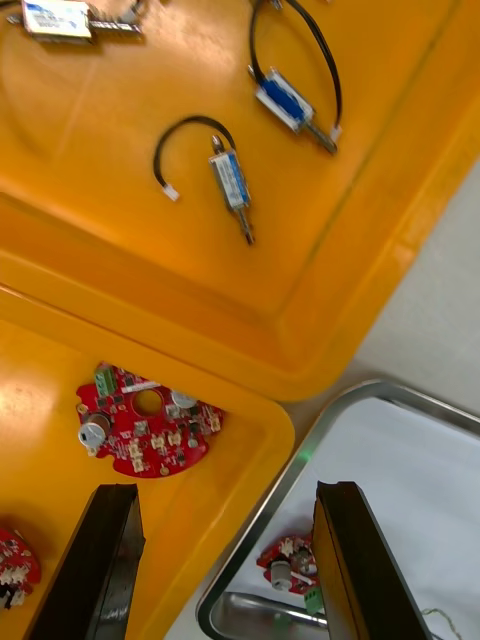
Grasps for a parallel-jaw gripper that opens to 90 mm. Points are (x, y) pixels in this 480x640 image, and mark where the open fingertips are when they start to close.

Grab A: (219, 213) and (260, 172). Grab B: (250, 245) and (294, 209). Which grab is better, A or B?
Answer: A

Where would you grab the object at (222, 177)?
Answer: [[208, 211], [267, 187]]

